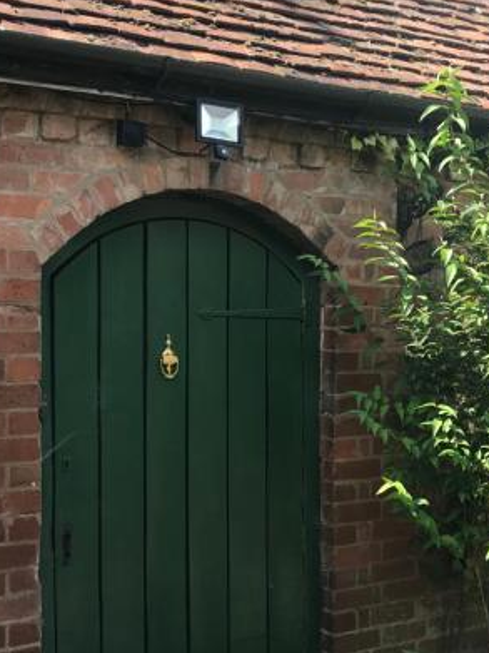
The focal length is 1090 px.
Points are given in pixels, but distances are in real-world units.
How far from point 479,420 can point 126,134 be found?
2007mm

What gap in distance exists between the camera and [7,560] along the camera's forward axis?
452 centimetres

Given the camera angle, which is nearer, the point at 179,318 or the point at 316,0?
the point at 179,318

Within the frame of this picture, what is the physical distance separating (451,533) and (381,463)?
51cm

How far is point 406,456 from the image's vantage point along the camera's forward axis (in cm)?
541

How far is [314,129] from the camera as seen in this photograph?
213 inches

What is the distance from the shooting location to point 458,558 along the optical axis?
17.7ft

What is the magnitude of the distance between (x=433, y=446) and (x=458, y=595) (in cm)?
133

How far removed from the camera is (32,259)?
15.1 ft

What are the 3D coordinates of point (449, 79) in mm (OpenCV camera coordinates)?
(961, -1154, 5074)

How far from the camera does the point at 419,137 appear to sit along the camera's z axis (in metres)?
5.76

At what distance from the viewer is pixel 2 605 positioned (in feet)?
14.8

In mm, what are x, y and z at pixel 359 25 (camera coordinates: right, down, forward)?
(650, -1689, 6144)

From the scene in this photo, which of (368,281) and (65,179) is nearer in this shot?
(65,179)

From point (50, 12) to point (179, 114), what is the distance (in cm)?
70

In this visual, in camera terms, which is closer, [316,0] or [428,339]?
[428,339]

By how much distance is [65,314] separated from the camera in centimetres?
478

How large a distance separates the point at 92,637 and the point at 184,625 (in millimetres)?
471

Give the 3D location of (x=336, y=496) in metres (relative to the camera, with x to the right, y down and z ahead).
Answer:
(0.47, 0.86, 5.47)

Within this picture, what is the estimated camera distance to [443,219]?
5.11 meters

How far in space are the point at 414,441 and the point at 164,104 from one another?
1.93 metres
